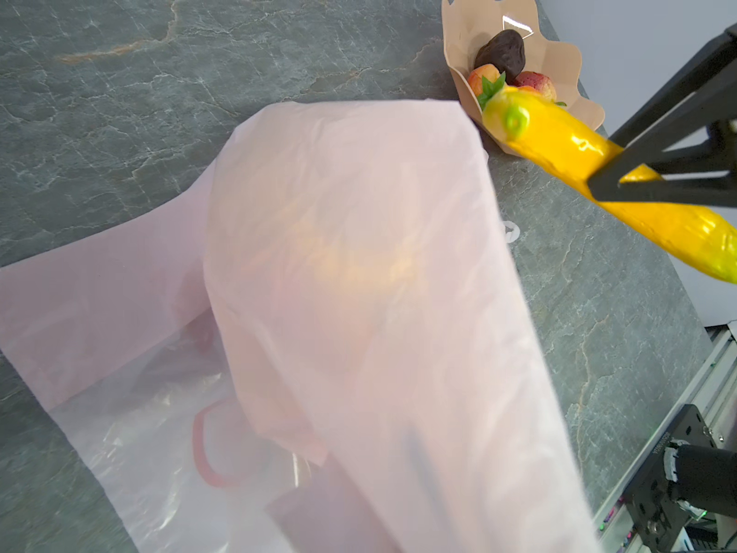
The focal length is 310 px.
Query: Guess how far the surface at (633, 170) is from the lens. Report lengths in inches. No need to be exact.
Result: 7 inches.
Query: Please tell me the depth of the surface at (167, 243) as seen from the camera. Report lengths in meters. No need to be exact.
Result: 0.24 meters.
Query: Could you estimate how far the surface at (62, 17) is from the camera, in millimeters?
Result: 255 millimeters.
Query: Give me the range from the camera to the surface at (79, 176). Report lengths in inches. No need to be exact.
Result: 9 inches.
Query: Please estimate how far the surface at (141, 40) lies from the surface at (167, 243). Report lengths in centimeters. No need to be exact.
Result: 17 centimeters.
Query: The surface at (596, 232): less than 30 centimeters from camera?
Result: No.
